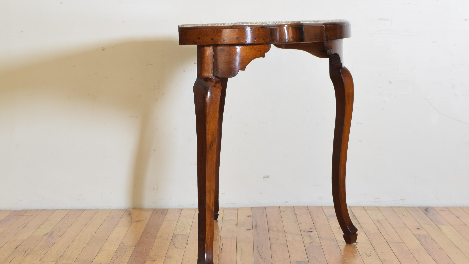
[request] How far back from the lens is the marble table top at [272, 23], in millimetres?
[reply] 2263 mm.
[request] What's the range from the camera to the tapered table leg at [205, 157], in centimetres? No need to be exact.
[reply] 220 cm.
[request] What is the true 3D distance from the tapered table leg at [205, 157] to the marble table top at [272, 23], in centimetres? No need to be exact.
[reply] 46 cm.
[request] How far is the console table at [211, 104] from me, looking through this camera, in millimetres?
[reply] 2180 mm.
